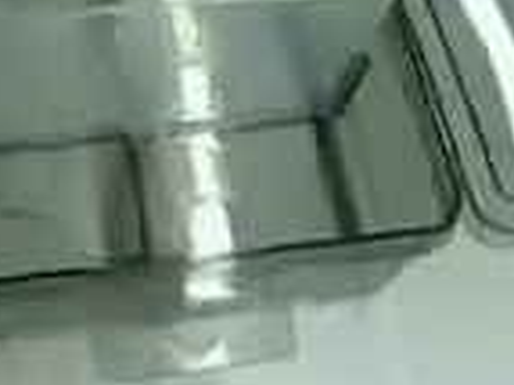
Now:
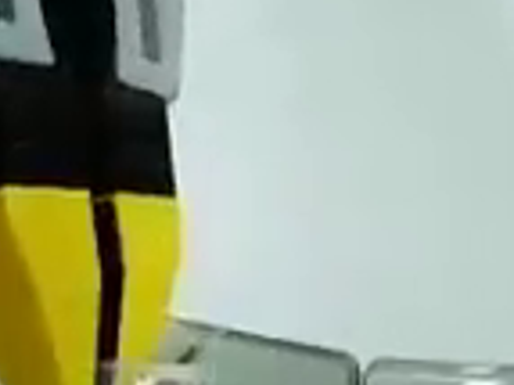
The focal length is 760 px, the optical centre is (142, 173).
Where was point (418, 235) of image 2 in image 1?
out of view
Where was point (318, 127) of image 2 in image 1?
out of view
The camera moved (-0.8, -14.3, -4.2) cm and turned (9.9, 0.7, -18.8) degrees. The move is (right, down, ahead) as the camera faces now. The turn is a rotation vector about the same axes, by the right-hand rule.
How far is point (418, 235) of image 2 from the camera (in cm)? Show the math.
Match in image 1: out of view, so can't triangulate
Estimated depth ≈ 37.0 cm
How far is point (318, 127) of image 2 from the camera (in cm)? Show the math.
Match in image 1: out of view, so can't triangulate
Estimated depth ≈ 39.4 cm
